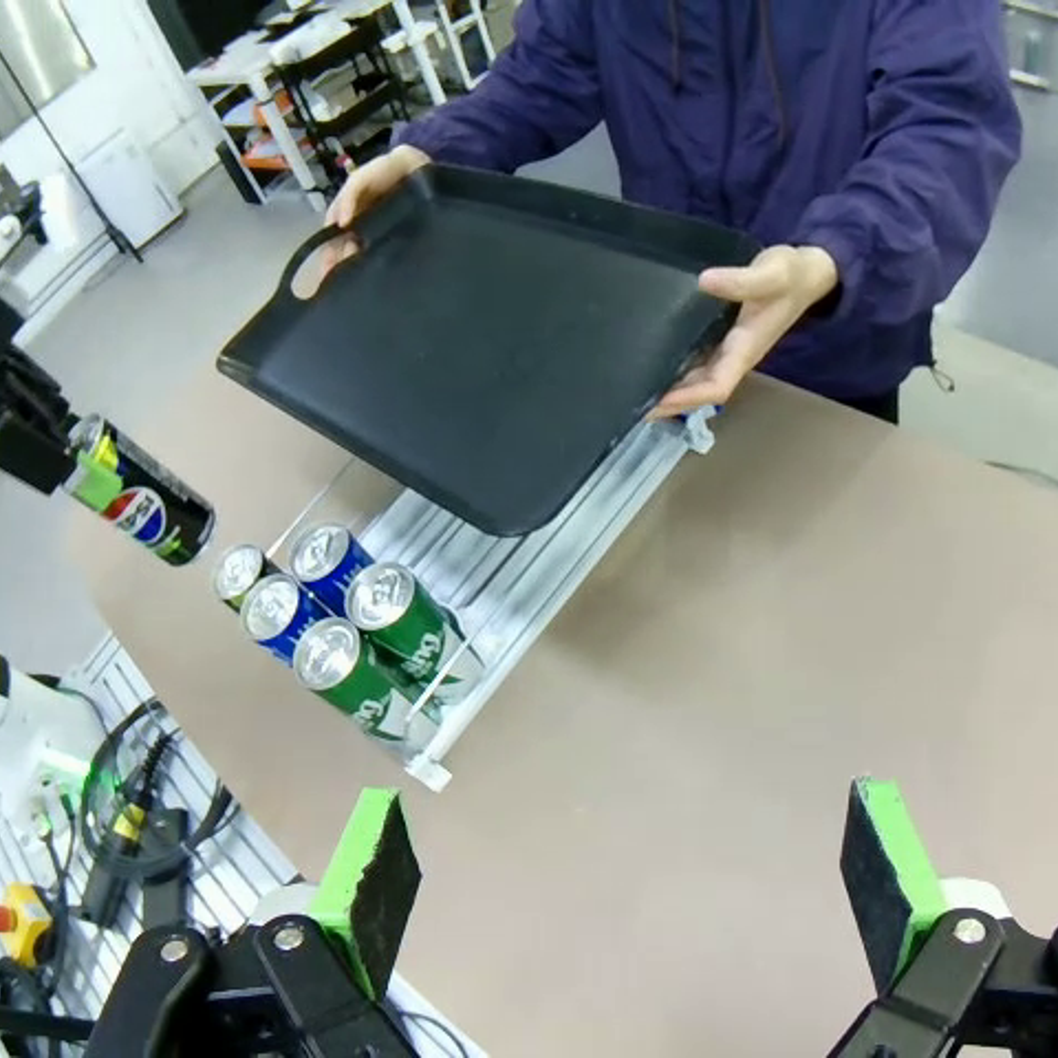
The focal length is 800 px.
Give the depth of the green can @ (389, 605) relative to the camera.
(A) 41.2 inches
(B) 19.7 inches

(B)

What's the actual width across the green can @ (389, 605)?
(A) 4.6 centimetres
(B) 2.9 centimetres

(A)

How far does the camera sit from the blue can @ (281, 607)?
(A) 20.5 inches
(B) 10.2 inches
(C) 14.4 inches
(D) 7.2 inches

(A)

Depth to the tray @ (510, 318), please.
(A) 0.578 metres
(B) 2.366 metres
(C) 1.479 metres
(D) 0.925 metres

(A)

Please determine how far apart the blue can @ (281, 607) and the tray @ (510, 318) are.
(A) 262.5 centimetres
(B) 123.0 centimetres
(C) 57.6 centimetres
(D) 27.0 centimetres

(D)

